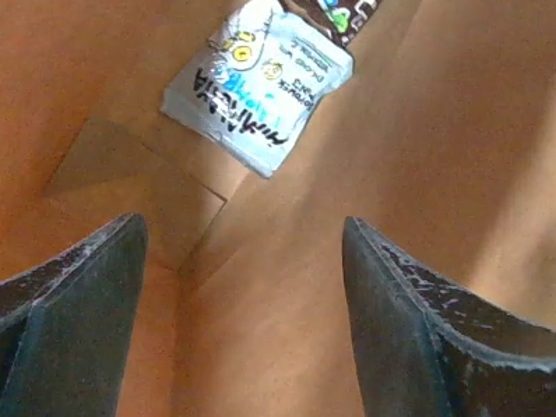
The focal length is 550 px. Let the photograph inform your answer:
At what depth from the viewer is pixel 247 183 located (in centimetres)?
35.0

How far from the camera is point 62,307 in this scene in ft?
0.29

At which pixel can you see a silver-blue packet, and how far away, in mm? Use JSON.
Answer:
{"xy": [256, 82], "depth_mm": 315}

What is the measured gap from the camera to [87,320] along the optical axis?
10.1 centimetres

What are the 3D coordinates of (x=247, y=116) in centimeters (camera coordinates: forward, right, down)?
(32.0, -1.8, -5.5)

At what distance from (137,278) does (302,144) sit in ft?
0.67

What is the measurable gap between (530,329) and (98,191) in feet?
0.93

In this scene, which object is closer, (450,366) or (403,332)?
(450,366)

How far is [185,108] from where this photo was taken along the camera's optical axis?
313mm

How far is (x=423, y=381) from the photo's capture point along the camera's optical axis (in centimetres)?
7.3

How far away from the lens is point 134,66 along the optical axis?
30.5 centimetres

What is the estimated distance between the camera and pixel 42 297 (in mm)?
89

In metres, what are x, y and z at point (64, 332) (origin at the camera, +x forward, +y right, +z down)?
(0.091, -0.035, 0.020)

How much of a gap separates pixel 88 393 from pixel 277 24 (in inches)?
9.84

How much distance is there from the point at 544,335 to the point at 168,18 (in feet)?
0.91

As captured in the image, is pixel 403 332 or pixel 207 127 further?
pixel 207 127

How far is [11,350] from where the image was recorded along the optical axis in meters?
0.07
